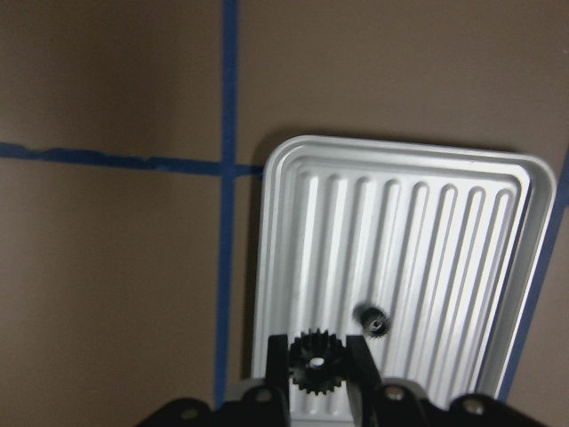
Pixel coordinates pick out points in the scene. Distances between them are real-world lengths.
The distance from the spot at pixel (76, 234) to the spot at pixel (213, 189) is 10.2 cm.
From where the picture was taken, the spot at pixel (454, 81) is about 27.1 cm away.
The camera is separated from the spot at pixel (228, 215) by 29.0 cm.
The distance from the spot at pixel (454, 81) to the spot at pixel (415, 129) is 3.9 cm.
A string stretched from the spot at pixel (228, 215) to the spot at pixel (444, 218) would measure 15.4 cm.
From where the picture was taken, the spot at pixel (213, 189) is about 28.4 cm away.
